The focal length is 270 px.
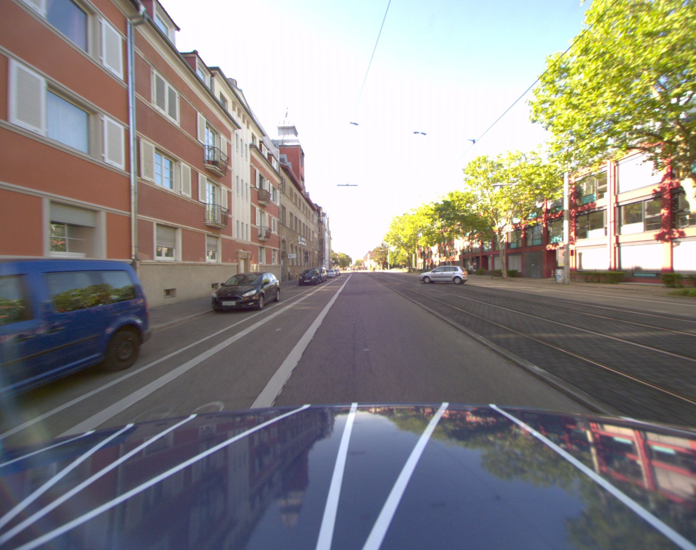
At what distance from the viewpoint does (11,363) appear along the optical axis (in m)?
3.02

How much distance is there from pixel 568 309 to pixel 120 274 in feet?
39.7

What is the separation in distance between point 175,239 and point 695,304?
74.6 feet

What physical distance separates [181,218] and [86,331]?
34.1 ft

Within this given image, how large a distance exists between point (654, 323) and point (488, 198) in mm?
23538

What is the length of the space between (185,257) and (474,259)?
148ft

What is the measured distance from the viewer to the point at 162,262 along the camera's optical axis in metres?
11.8

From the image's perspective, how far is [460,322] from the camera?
7.35m

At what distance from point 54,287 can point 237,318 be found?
6024 millimetres

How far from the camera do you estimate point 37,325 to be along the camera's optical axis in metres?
3.33

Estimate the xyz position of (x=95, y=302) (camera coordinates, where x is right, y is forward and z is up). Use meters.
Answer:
(-3.73, 4.08, -0.40)

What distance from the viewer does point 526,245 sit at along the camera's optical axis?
3182 centimetres

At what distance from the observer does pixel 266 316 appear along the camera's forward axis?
9.80 meters

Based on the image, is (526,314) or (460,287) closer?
(526,314)

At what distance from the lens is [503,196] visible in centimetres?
2440

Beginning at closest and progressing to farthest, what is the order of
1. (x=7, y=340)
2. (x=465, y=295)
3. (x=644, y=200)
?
(x=7, y=340) < (x=465, y=295) < (x=644, y=200)

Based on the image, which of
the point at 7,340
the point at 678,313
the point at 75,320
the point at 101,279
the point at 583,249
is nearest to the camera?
the point at 7,340

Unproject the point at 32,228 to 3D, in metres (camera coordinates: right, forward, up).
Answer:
(-7.94, 6.96, 1.17)

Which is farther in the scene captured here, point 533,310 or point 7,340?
point 533,310

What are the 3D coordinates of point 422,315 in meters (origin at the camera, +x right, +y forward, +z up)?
(2.51, 8.93, -1.35)

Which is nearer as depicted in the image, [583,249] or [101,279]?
[101,279]

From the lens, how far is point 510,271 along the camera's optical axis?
32.3 m

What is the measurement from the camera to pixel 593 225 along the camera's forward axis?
27.8 meters
